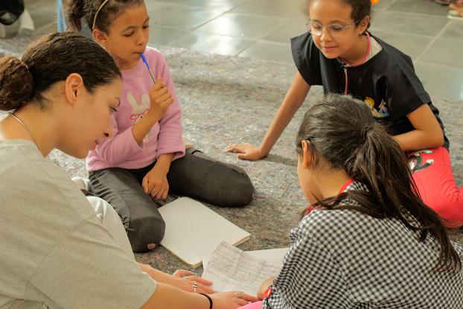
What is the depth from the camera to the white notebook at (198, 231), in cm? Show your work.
Edges: (168, 203), (236, 245)
Physical size parallel to the image plane ~ 21.1 cm
Size in the image = sqrt((236 - 168)**2 + (245 - 203)**2) = 80 px
Focal length ~ 610 px
Distance from the camera = focal length * physical size / size in the image = 610 * 21.1 / 80 = 160.9 cm
